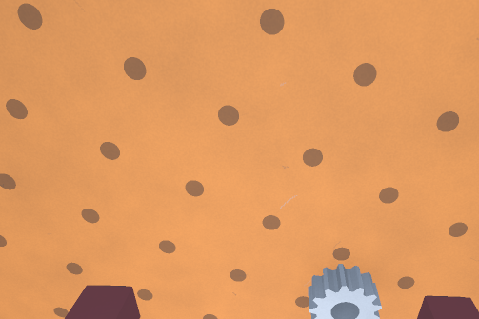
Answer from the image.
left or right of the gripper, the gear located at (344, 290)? right
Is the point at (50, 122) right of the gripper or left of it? left
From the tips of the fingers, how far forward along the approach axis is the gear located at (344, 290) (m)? approx. 0.033 m
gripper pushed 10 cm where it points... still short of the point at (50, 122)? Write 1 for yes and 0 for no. 0
